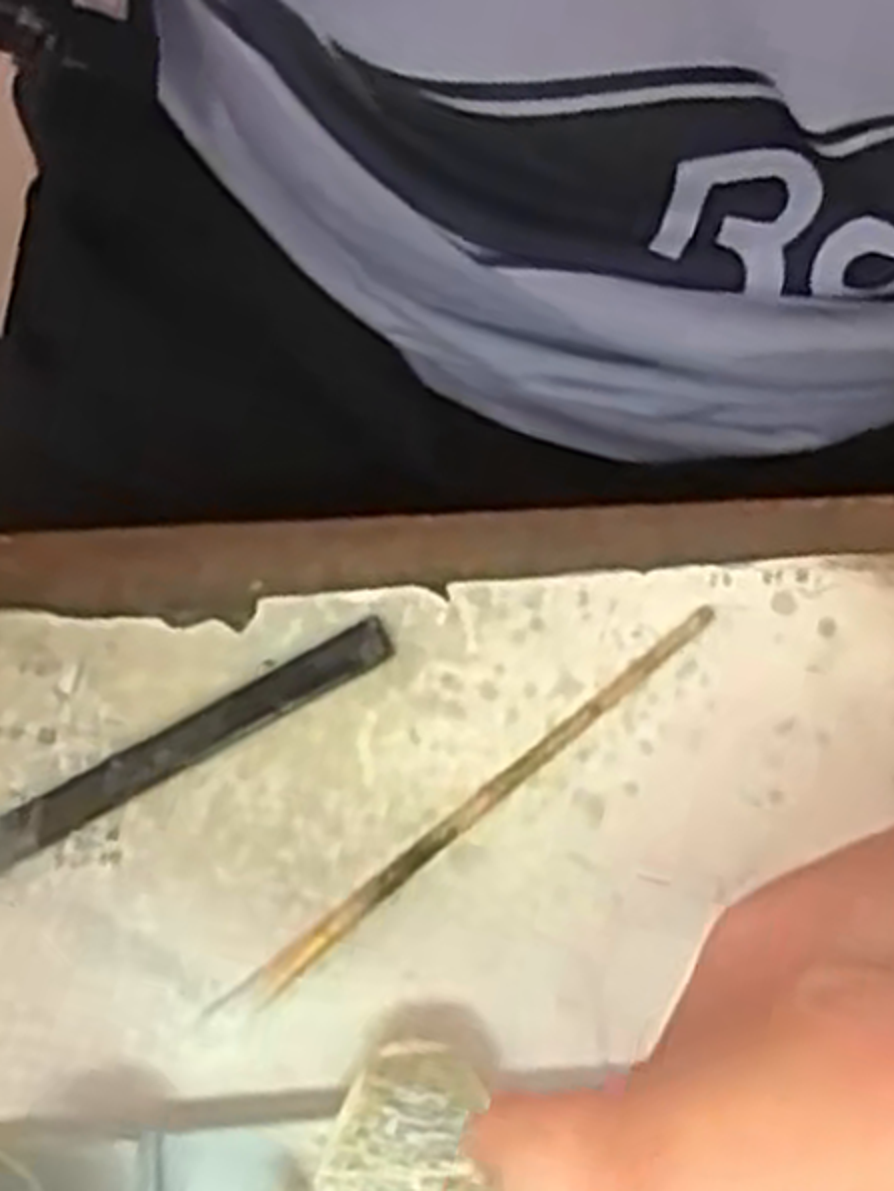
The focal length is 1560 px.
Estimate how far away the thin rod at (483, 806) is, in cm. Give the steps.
Edge pixels: (208, 1017), (714, 607)
Real size ≈ 15.8 cm
Apparent size = √((714 - 208)² + (1017 - 607)²) = 651 px
Distance = focal length · real size / apparent size = 1560 · 15.8 / 651 = 37.9 cm
